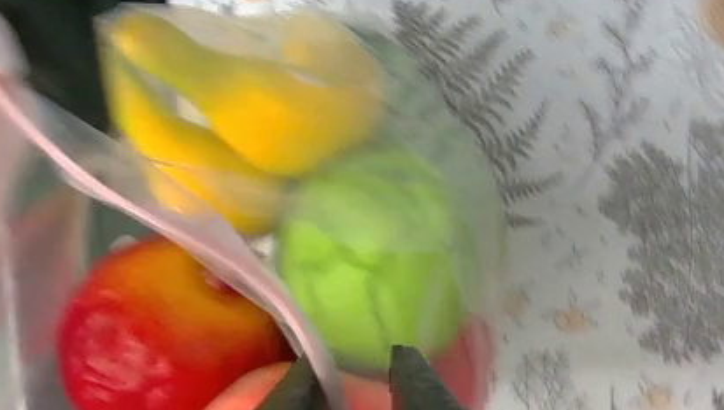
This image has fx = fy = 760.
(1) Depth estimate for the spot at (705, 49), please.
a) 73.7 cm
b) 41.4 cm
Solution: b
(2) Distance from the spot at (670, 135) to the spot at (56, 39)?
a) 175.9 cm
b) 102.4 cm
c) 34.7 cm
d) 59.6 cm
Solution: c
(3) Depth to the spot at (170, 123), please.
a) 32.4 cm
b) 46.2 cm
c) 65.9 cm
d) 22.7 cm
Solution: d
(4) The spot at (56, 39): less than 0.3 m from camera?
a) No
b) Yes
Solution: b
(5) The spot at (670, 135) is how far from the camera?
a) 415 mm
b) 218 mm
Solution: a
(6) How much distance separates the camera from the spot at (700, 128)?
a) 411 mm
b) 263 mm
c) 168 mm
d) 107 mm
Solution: a
